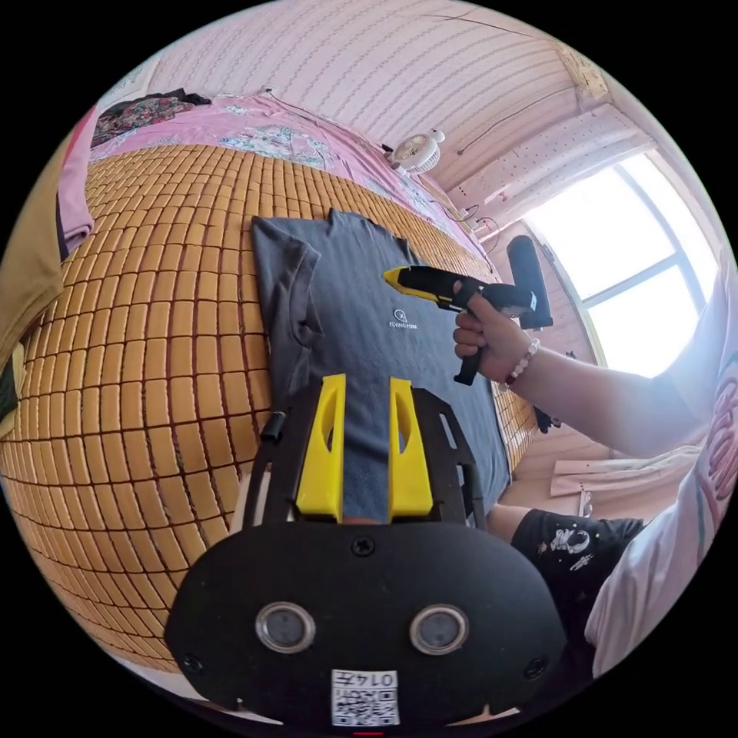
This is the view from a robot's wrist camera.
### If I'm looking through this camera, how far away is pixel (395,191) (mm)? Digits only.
590

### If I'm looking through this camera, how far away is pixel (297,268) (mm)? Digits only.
240

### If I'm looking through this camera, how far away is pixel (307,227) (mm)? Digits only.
279

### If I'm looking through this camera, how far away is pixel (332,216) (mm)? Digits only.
313

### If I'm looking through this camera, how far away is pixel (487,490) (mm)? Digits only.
351

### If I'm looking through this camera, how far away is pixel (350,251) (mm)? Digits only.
321

